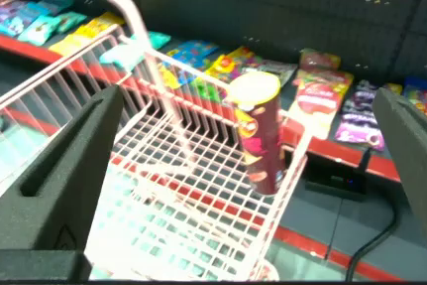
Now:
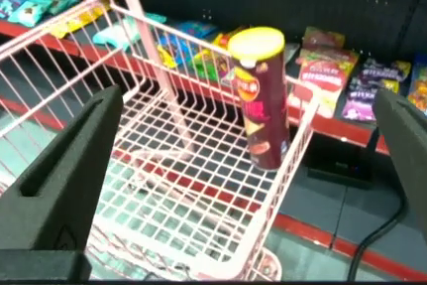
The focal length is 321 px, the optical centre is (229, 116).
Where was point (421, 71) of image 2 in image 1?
[411, 95]
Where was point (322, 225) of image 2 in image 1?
[318, 237]
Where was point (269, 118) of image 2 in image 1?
[266, 152]
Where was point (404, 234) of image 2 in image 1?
[396, 245]
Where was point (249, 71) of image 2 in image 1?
[247, 113]
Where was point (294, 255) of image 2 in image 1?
[291, 265]
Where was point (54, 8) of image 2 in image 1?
[63, 26]
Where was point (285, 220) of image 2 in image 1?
[283, 232]
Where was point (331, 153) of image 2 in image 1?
[327, 167]
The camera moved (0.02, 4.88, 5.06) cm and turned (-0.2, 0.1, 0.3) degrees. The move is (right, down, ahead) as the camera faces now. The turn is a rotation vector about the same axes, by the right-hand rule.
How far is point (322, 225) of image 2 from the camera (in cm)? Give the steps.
In image 1: (318, 237)
Lens distortion: small
Corrected for the turn = (318, 237) rotated by (0.2, -0.1, -0.3) degrees = (318, 235)
Parallax in y = 235 - 225 = 10 px
Pixels from centre = 235 - 116 = 119 px
Depth = (focal length * move down - pixels from centre * move ahead) / parallax = (321 * 4.88 - 119 * 5.06) / 10 = (1566.48 - 602.14) / 10 = 964.34 / 10 = 96.4 cm
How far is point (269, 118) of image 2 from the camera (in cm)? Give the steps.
In image 1: (266, 152)
Lens distortion: small
Corrected for the turn = (266, 152) rotated by (0.2, -0.1, -0.3) degrees = (266, 151)
Parallax in y = 151 - 118 = 33 px
Pixels from centre = 151 - 116 = 35 px
Depth = (focal length * move down - pixels from centre * move ahead) / parallax = (321 * 4.88 - 35 * 5.06) / 33 = (1566.48 - 177.1) / 33 = 1389.38 / 33 = 42.1 cm
